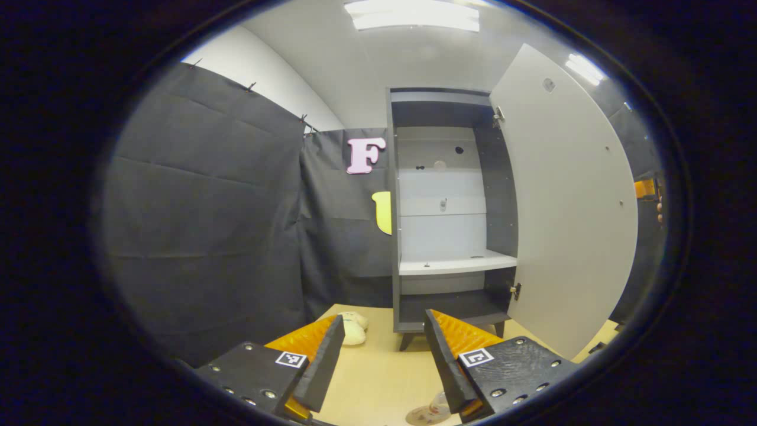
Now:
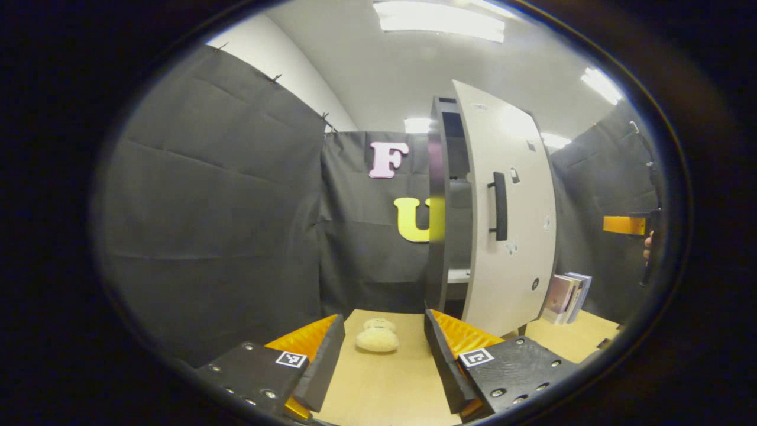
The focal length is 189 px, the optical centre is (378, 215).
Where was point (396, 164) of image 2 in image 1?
[373, 159]
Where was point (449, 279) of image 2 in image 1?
[401, 271]
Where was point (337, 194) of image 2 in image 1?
[316, 192]
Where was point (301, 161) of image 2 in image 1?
[280, 163]
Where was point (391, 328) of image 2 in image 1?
[359, 321]
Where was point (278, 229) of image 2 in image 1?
[259, 228]
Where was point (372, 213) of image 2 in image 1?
[351, 208]
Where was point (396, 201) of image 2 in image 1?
[374, 195]
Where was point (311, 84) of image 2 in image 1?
[292, 87]
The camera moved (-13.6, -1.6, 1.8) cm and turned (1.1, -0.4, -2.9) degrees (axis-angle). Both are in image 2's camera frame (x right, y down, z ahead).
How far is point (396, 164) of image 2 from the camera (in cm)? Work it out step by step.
In image 1: (373, 159)
Lens distortion: too large to triangulate
Depth by eye ≈ 135.3 cm
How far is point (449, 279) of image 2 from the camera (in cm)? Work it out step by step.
In image 1: (401, 271)
Lens distortion: too large to triangulate
Depth by eye ≈ 46.3 cm
